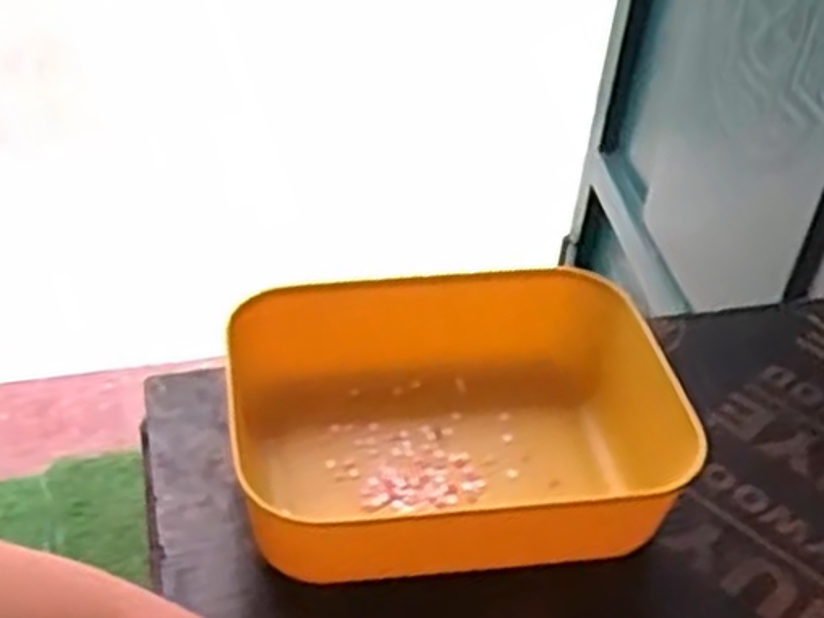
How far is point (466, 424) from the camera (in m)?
0.438
